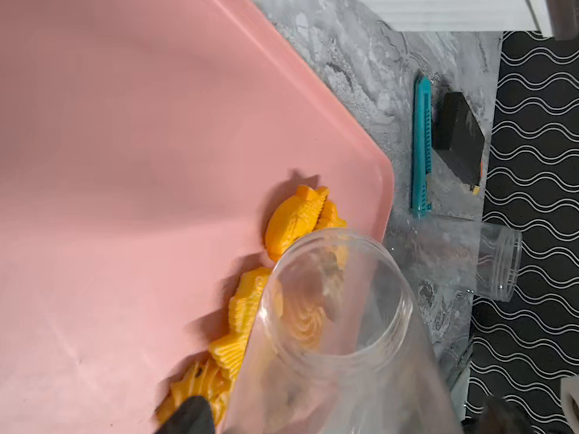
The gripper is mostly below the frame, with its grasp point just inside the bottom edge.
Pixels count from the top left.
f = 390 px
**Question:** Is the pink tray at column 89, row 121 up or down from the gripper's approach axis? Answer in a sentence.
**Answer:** Shift up.

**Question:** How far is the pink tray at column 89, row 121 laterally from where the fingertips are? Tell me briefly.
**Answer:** Approximately 9.8 cm to the left.

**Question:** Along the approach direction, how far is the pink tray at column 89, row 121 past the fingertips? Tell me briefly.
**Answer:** 8.3 cm more.

